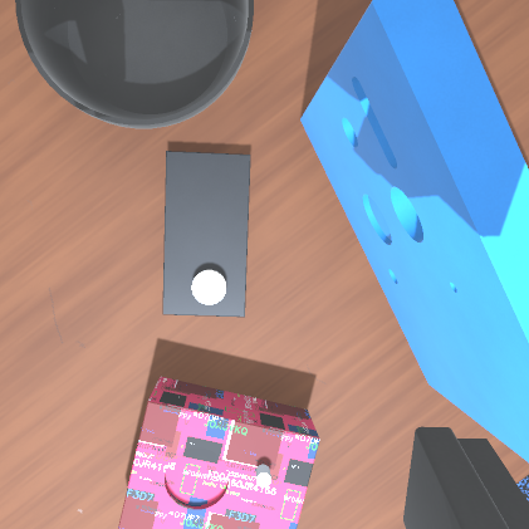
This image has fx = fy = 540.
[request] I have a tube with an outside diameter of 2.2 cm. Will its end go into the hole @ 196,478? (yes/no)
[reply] Yes
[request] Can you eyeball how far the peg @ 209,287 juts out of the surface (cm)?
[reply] 0.7
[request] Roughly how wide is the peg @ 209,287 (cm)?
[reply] 1.9
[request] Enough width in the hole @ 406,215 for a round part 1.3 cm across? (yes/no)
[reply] Yes
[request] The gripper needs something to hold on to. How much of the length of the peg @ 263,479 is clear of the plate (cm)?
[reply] 1.0
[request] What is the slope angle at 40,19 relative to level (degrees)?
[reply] 75
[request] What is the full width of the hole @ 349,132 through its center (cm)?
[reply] 1.4
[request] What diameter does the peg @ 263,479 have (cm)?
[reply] 0.7
